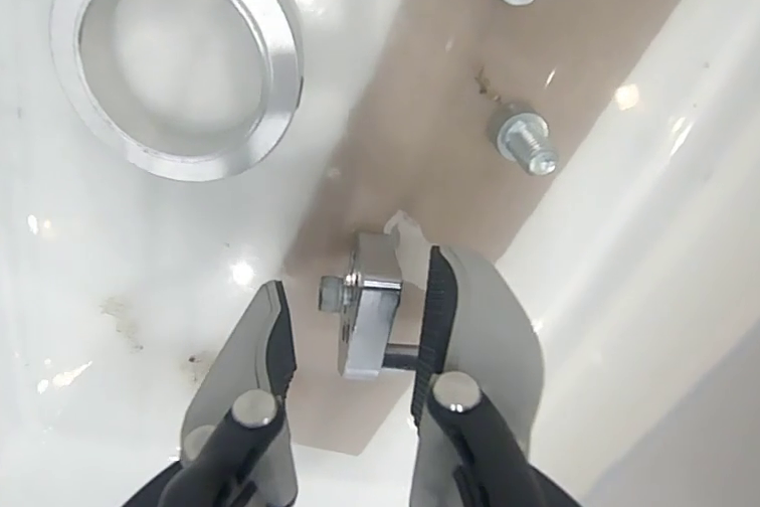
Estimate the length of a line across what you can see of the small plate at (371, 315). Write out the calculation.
Physical span ≈ 3.5 cm
Edges: (354, 247), (372, 377)
Span in the image = √((372 − 354)² + (377 − 247)²) = 131 px
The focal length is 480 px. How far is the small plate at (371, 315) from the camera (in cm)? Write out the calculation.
Depth = focal length × physical span ÷ span in the image = 480 × 3.5 ÷ 131 = 12.8 cm
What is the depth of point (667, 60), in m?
0.116
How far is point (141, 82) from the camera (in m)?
0.105
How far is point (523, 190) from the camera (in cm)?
13.4
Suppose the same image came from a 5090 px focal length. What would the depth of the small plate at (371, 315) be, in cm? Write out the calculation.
Depth = focal length × physical span ÷ span in the image = 5090 × 3.5 ÷ 131 = 136.0 cm
